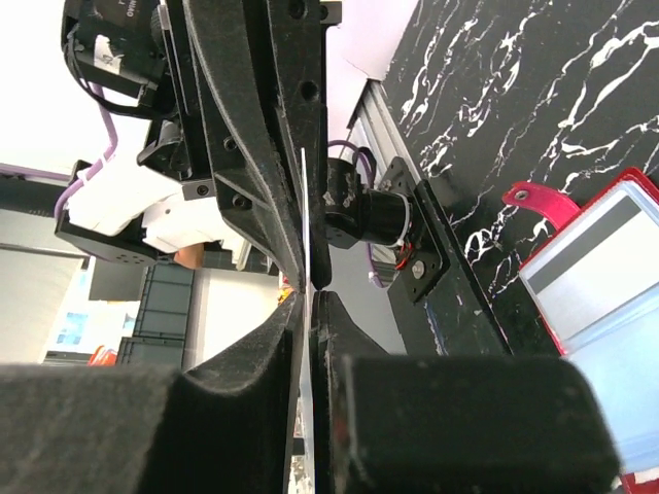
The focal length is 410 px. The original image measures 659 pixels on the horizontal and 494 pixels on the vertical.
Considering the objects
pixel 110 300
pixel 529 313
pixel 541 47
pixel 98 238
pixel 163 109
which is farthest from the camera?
pixel 110 300

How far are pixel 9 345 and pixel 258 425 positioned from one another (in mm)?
2875

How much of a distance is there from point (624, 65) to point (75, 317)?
2.757 m

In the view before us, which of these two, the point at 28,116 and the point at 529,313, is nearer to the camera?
the point at 529,313

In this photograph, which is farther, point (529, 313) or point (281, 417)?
point (529, 313)

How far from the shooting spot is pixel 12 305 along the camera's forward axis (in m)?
2.334

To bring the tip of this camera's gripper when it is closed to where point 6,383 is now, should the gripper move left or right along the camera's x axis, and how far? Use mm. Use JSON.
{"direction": "left", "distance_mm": 18}

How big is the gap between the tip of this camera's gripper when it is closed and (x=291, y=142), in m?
0.062

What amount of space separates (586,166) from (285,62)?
0.727ft

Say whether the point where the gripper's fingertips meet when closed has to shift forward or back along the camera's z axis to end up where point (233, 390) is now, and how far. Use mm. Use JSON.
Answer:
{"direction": "back", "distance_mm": 103}

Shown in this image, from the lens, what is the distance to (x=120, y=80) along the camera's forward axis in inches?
9.73

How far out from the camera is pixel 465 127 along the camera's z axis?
0.409m

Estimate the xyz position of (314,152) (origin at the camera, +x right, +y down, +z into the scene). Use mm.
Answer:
(-6, -40, 164)

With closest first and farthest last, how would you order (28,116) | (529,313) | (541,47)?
1. (529,313)
2. (541,47)
3. (28,116)

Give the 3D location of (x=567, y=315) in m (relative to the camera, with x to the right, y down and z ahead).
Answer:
(0.151, 0.041, 0.256)

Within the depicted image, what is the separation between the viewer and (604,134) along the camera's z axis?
10.37 inches

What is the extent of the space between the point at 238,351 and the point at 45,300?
2865 mm

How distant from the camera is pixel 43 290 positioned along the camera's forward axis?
240.9 cm

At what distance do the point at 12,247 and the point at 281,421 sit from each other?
3041mm

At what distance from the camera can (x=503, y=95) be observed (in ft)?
1.190

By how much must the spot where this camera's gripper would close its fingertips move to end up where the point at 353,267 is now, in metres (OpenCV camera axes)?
(0.044, 0.008, 0.479)

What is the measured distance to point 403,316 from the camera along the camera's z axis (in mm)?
466

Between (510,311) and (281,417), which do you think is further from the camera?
(510,311)

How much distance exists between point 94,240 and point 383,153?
1.288ft

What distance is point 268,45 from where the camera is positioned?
0.165 metres

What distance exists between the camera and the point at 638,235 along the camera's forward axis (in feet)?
0.729

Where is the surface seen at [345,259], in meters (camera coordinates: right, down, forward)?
(0.025, 0.015, 0.666)
